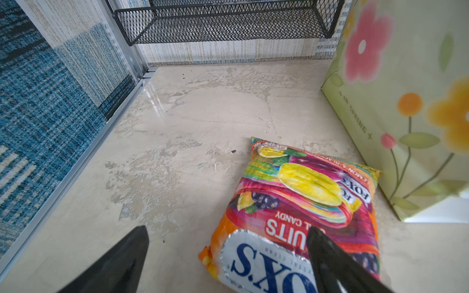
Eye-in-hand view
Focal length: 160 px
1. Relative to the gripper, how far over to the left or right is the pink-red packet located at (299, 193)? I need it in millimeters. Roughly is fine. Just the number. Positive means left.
-64
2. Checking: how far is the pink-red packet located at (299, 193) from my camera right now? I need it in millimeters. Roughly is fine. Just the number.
137
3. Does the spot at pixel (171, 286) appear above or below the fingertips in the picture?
below
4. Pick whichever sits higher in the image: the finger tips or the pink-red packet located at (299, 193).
the pink-red packet located at (299, 193)
